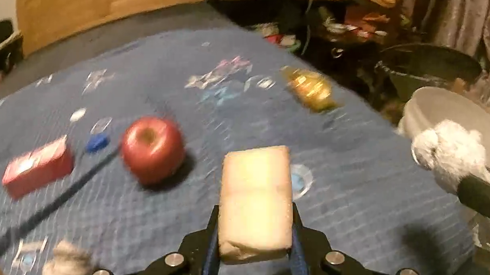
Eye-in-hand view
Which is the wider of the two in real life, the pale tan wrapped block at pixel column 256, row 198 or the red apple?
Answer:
The red apple.
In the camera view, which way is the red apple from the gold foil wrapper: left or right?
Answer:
Left.
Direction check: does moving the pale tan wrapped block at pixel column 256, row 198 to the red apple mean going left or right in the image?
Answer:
Left.
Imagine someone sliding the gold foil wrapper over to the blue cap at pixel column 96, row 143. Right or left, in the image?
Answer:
Left.
